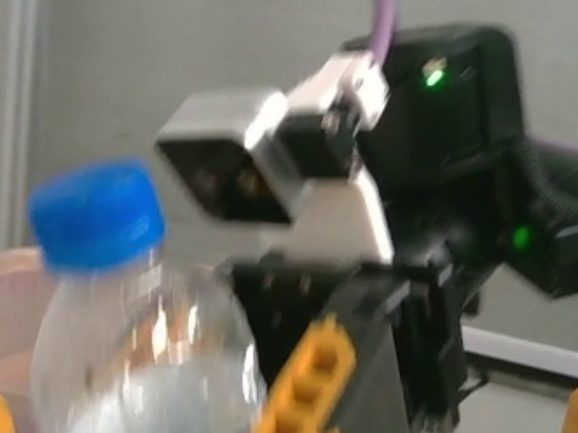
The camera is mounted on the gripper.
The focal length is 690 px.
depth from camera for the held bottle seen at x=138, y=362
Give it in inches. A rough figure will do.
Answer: 6 in.
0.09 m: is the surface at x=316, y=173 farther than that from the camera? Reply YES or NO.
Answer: YES.
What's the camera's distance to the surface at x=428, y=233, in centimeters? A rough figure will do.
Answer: 28 cm.
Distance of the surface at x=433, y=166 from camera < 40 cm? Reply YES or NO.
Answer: YES.
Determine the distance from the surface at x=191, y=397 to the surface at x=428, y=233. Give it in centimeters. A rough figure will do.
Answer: 14 cm.
